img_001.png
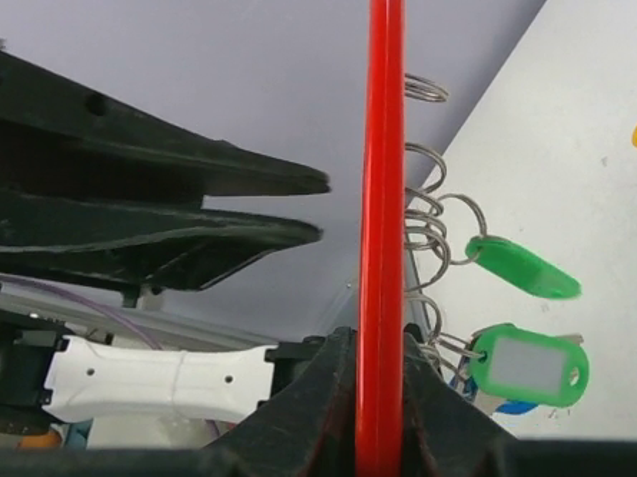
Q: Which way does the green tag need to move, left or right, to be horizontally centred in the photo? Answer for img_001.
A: Left.
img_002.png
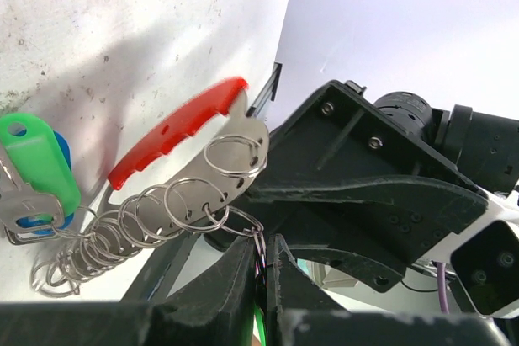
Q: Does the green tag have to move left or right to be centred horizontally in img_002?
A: Right.
